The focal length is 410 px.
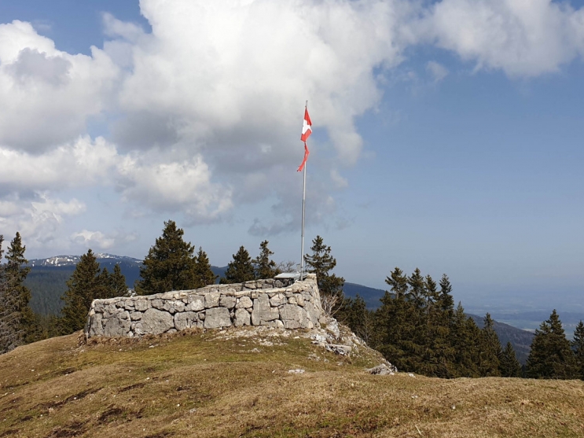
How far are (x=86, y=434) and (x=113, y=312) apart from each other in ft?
58.9

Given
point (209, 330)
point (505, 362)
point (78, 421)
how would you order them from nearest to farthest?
point (78, 421) → point (209, 330) → point (505, 362)

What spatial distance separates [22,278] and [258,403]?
63.3 metres

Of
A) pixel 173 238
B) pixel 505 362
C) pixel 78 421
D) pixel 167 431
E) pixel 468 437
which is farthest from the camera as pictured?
pixel 505 362

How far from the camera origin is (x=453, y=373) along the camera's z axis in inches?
1998

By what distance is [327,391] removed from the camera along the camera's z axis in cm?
1437

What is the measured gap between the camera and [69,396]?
19.2 metres

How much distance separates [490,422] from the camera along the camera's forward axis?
10597 mm

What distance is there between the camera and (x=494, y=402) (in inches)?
495

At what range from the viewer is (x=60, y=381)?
2182 cm

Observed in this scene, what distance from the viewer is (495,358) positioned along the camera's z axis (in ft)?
224

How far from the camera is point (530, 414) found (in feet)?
36.5

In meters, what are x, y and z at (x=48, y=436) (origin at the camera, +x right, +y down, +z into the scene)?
(-8.41, 7.57, 14.70)

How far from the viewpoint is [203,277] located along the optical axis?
60.5 m

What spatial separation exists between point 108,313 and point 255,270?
3405cm

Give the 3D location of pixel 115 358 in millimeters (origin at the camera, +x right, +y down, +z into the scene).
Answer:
(-11002, 8746, 26353)

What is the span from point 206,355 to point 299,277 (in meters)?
14.7

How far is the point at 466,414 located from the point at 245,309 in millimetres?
20386

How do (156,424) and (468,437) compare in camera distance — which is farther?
(156,424)

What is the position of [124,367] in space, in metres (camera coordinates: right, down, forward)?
(-8.91, 7.99, 22.53)

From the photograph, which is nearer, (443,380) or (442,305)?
(443,380)

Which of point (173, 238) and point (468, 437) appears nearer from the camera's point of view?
point (468, 437)

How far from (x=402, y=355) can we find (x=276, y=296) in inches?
1144
